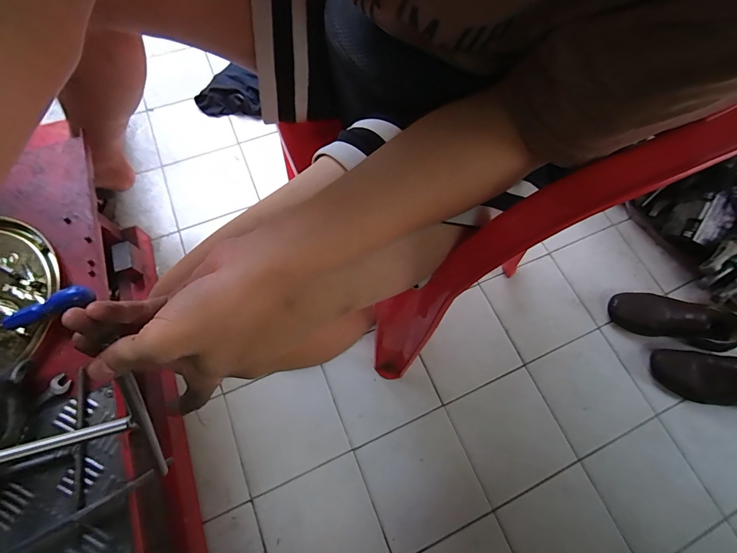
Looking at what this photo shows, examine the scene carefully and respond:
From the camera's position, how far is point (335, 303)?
0.318 metres

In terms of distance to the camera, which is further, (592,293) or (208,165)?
(208,165)

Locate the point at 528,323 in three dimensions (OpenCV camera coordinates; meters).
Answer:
(0.371, 0.106, 0.826)

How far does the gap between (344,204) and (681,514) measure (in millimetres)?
893

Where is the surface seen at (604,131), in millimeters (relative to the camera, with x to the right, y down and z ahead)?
(158, -97, 235)

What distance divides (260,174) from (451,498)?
82.8 centimetres

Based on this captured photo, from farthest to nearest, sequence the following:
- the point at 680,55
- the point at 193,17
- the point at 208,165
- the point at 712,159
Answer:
1. the point at 208,165
2. the point at 193,17
3. the point at 712,159
4. the point at 680,55

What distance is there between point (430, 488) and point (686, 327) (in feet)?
2.114

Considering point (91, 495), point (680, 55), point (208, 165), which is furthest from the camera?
point (208, 165)

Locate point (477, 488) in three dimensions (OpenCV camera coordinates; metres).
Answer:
(0.207, 0.400, 0.694)

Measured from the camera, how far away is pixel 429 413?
744 mm

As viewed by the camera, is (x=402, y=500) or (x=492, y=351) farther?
(x=492, y=351)

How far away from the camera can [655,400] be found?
0.761 meters

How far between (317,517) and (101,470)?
400 millimetres

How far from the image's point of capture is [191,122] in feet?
3.250

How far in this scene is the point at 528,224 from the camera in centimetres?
27.2

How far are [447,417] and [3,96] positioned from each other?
75.0cm

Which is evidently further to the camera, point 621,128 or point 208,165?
point 208,165

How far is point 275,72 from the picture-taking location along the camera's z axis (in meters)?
0.420

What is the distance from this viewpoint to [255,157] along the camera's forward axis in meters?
0.941

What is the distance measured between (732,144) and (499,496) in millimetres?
662

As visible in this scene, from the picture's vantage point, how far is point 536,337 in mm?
807

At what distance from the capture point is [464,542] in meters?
0.671
